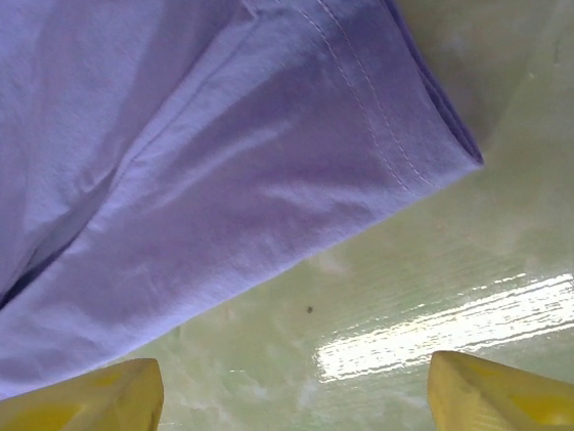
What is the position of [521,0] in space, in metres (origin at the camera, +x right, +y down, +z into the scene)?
(0.066, -0.061, 0.112)

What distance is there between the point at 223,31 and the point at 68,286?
0.183 meters

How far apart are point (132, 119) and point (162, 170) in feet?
0.086

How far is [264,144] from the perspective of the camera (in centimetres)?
15.4

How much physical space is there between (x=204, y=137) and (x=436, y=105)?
0.093m

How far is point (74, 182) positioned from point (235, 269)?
0.105 metres

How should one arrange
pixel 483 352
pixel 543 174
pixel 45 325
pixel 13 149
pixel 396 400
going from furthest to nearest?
pixel 45 325 > pixel 13 149 > pixel 396 400 > pixel 483 352 > pixel 543 174

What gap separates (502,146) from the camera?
12.4 cm

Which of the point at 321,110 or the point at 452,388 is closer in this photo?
the point at 452,388

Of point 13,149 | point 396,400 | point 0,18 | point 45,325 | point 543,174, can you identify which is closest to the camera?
point 543,174

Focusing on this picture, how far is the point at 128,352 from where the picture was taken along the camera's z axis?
238 millimetres

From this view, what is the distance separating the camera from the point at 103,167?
19.8 cm

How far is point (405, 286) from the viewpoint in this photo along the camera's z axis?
0.501ft

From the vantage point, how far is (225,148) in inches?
6.46

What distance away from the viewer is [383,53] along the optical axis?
0.121m

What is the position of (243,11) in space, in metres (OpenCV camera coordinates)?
(-0.015, -0.069, 0.134)

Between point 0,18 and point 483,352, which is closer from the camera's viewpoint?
point 483,352

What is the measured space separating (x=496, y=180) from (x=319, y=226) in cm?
6.1

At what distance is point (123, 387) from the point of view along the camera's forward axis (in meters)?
0.076

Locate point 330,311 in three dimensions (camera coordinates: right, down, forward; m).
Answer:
(0.019, 0.042, 0.172)

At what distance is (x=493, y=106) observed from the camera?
122 millimetres

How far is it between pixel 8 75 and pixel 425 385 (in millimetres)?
256

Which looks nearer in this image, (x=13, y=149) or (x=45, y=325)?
(x=13, y=149)
